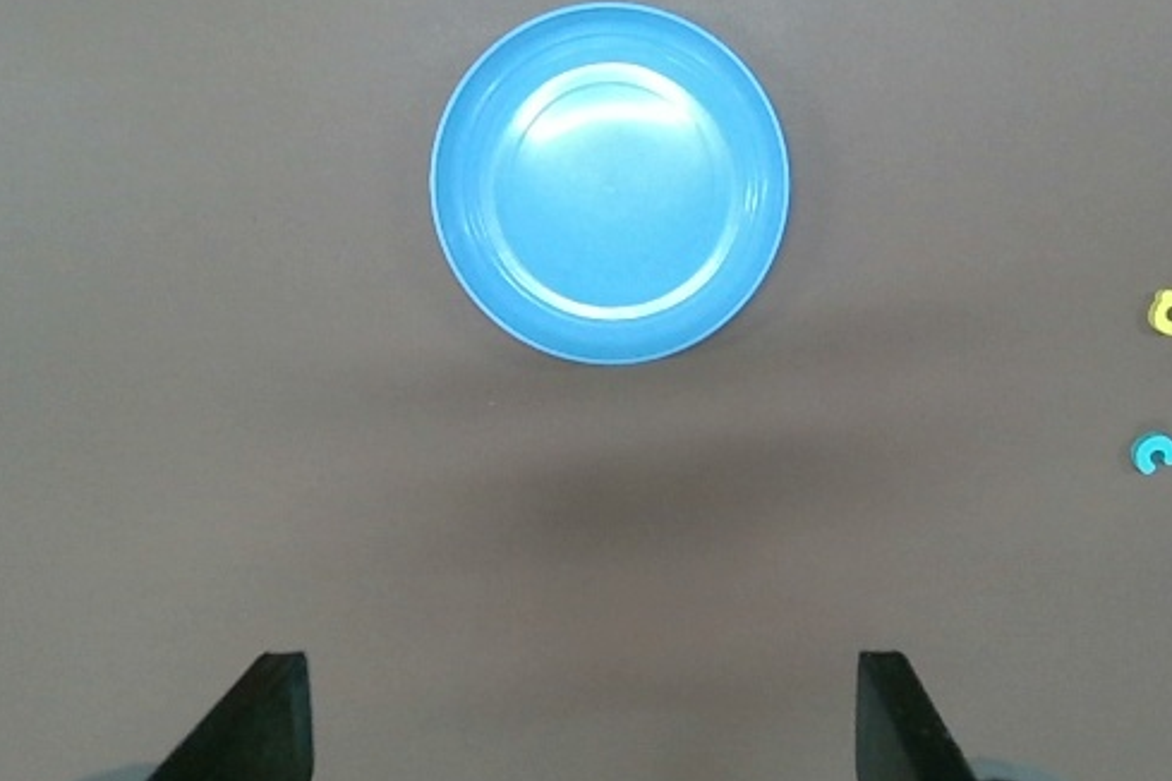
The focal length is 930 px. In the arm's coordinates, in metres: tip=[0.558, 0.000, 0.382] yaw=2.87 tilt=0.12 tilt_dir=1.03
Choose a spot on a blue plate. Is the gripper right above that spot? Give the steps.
Blue plate: at (607, 173)
Where the gripper would land: (647, 296)
Offset right in the picture ≈ -0.021 m
Offset up in the picture ≈ 0.071 m
Picture right, in the arm's axes = (cos(yaw), sin(yaw)) = (cos(2.87), sin(2.87)) = (-0.963, 0.268)
Picture up, in the arm's axes = (-sin(yaw), cos(yaw)) = (-0.268, -0.963)
Move = offset right × picture right + offset up × picture up = -0.021 × (-0.963, 0.268) + 0.071 × (-0.268, -0.963) = (0.001, -0.074) m
New position = tip + move = (0.558, 0.000) + (0.001, -0.074) = (0.559, -0.074) m
Distance to move = √(0.001² + (-0.074)²) = 0.074 m
Lined up (within 0.02 m)? 0.074 ≥ 0.02, so no
